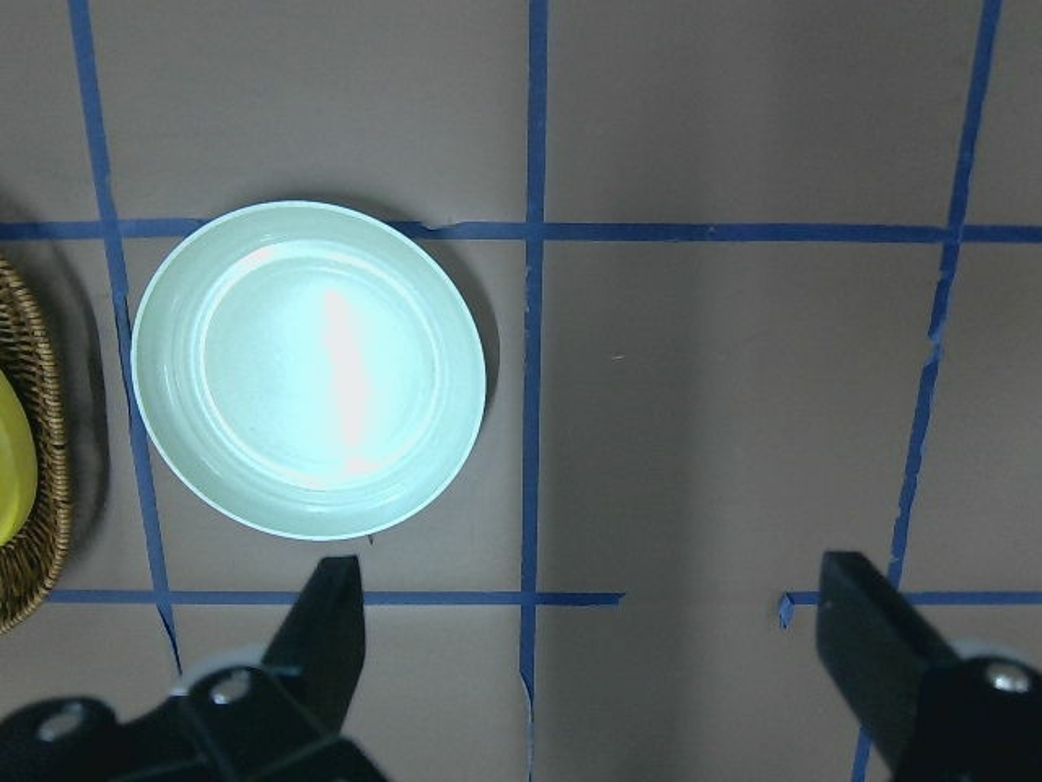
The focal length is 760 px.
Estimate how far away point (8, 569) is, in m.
0.469
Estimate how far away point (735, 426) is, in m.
0.467
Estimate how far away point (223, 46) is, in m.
0.401
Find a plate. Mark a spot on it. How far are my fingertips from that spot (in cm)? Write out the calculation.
Where the fingertips would meet: at (588, 573), depth ≈ 15.9 cm
Plate: at (308, 367), depth ≈ 44.7 cm
Ahead = object depth - fingertip depth = 44.7 - 15.9 = 28.8 cm
Right of the fingertips ≈ -14.4 cm
Down from the fingertips ≈ -5.1 cm
Total distance = √(ahead² + right² + down²) = √(28.8² + (-14.4)² + (-5.1)²) = 32.6 cm
